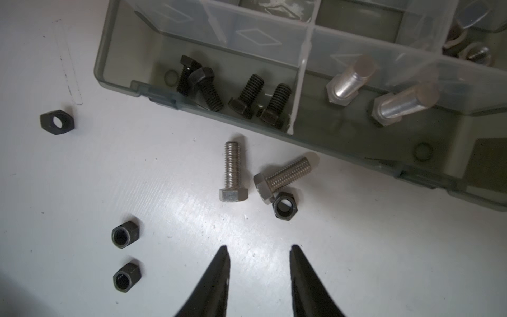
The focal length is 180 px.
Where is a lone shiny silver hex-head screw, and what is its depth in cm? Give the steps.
Location: (233, 170)
Edge pixels: (230, 141), (234, 201)
Span in pixels = √((234 − 230)² + (201 − 141)²) = 60 px
Actual span ≈ 4.9 cm
Distance from the camera = focal length × actual span / span in pixels = 180 × 4.9 / 60 = 14.7 cm
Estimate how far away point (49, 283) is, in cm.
19.0
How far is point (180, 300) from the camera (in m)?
0.18
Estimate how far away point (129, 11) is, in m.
0.15
